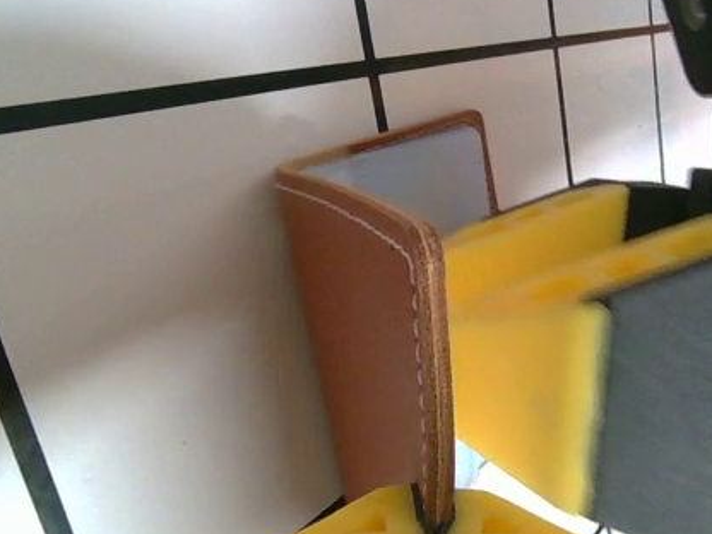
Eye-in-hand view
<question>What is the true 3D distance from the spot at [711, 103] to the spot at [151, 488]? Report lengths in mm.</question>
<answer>373</answer>
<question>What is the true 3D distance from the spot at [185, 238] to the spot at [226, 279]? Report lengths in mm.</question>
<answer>12</answer>
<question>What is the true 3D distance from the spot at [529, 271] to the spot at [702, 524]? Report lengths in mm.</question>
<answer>67</answer>
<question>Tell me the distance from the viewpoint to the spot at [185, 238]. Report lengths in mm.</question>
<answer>134</answer>
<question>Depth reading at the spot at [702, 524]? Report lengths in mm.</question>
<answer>101</answer>
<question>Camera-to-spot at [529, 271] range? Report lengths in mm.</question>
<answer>153</answer>
